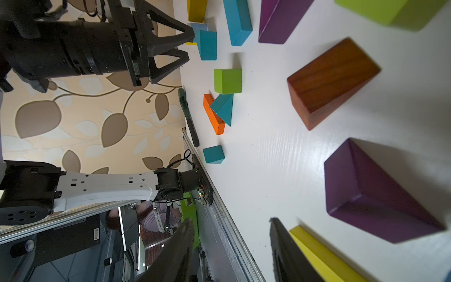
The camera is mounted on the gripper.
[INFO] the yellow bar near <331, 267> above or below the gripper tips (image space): below
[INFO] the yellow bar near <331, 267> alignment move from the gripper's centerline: 0.08 m right, then 0.05 m down
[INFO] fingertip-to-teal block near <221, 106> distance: 0.18 m
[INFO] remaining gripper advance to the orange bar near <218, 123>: 0.20 m
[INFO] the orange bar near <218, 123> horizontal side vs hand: left
